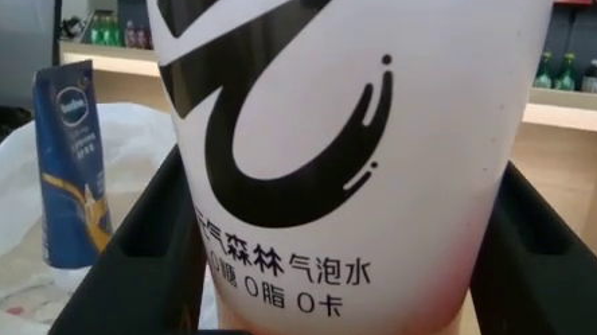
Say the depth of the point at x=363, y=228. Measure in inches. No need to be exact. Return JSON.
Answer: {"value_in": 3}
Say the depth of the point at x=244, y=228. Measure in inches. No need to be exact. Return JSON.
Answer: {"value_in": 3}
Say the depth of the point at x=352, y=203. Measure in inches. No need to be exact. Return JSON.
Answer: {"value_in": 3}
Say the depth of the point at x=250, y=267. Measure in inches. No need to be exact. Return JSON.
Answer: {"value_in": 3}
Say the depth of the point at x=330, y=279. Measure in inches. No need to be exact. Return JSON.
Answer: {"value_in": 3}
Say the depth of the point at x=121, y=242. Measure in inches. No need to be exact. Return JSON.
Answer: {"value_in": 3}
